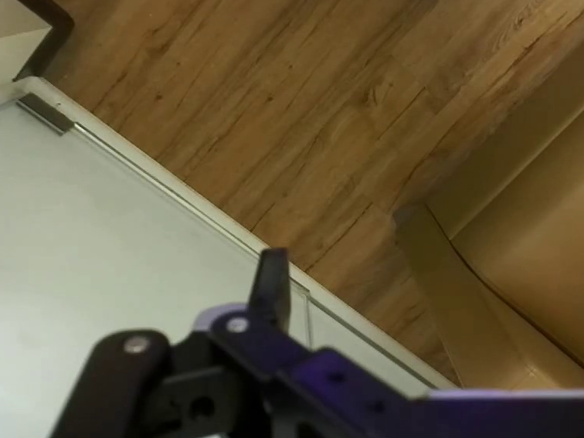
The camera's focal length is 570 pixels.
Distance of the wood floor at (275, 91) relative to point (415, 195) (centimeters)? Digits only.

41

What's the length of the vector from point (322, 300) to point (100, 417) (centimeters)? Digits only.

133

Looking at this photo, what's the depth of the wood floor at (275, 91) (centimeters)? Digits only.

126

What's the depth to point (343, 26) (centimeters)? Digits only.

121

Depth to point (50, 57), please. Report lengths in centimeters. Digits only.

122

